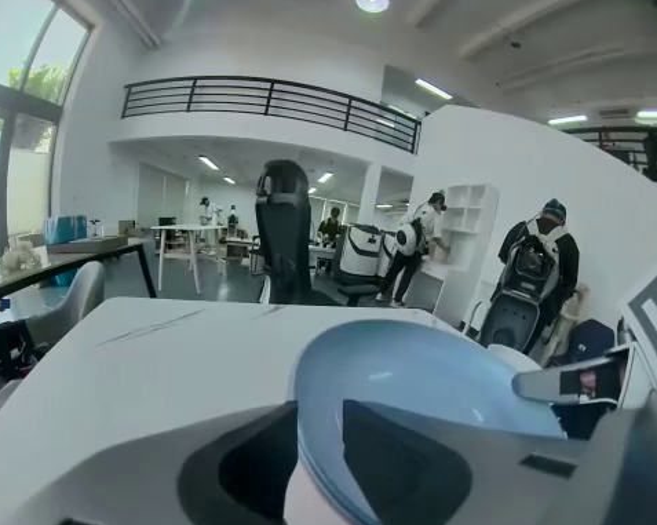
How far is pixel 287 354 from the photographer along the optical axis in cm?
23.1

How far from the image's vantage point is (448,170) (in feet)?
10.012

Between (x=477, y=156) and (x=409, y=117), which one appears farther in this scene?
(x=409, y=117)

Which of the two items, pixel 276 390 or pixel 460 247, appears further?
pixel 460 247

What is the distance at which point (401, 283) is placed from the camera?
9.058ft

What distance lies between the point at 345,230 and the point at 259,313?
3.310m

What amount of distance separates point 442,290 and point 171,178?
7003 millimetres

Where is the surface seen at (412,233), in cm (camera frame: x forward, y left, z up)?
(246.6, -101.2, 36.7)

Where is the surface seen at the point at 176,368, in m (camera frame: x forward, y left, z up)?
(0.160, 0.153, -0.102)

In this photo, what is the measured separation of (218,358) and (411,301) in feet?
9.830

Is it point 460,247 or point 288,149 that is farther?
point 288,149

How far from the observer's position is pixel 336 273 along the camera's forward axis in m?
3.595

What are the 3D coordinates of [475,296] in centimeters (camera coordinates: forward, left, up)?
(227.7, -183.5, -36.5)

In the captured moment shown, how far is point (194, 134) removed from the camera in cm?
308.8

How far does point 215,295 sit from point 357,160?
338.5 centimetres

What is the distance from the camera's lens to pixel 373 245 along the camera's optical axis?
10.995 ft

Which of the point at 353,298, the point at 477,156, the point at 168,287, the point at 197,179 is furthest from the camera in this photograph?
the point at 197,179

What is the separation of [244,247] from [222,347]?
3.990 meters

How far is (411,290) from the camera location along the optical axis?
2820 millimetres

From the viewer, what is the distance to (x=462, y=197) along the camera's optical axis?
2563 millimetres

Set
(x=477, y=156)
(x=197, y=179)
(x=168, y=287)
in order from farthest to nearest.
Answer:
(x=197, y=179)
(x=477, y=156)
(x=168, y=287)

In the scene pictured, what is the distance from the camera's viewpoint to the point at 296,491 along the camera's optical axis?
8.2cm

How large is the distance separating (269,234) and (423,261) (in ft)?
7.638
